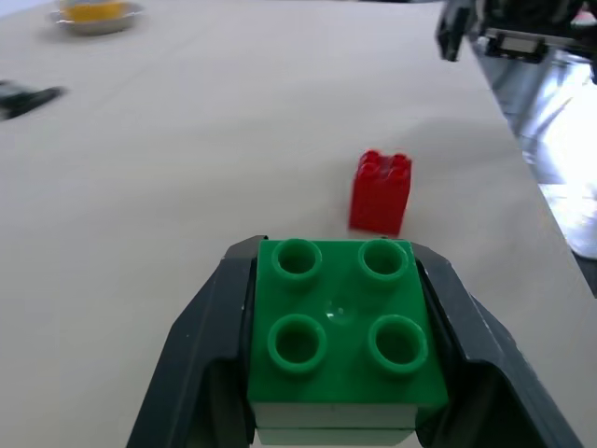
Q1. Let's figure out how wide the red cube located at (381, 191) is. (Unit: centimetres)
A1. about 3.3 cm

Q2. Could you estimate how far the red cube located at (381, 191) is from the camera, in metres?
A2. about 0.213 m

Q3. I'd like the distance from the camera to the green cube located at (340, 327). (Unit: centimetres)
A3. about 6.6 cm

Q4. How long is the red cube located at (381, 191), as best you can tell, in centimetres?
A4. about 4.8 cm

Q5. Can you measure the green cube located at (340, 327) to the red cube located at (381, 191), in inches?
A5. about 6.2 in

